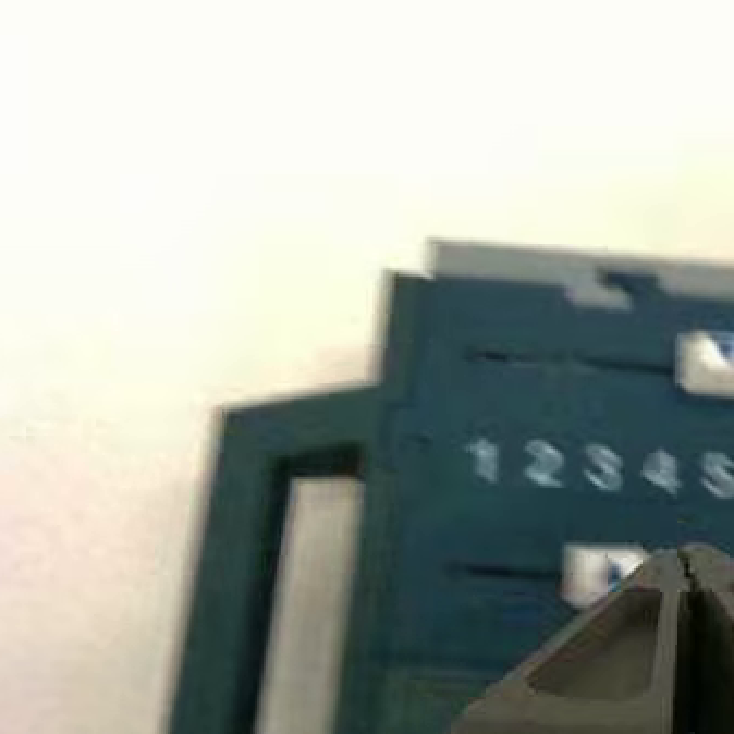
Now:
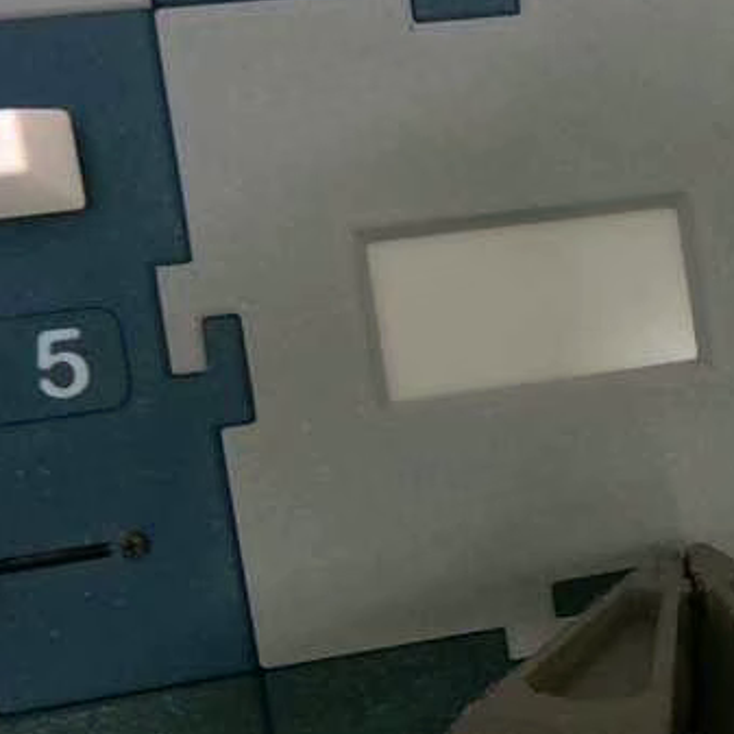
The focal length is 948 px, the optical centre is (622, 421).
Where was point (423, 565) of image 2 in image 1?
out of view
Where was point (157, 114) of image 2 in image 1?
out of view
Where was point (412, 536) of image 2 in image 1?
out of view
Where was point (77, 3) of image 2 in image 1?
out of view
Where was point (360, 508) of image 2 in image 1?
out of view
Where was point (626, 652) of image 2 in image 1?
on the gripper
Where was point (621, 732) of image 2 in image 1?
on the gripper
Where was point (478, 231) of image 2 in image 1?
out of view
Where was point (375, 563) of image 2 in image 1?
out of view
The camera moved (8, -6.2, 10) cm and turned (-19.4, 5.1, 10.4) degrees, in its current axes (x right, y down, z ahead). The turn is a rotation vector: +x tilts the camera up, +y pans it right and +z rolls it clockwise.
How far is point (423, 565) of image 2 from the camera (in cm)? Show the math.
In image 1: out of view, so can't triangulate
Depth ≈ 14.5 cm
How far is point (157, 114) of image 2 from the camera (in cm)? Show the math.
In image 1: out of view, so can't triangulate
Depth ≈ 13.7 cm
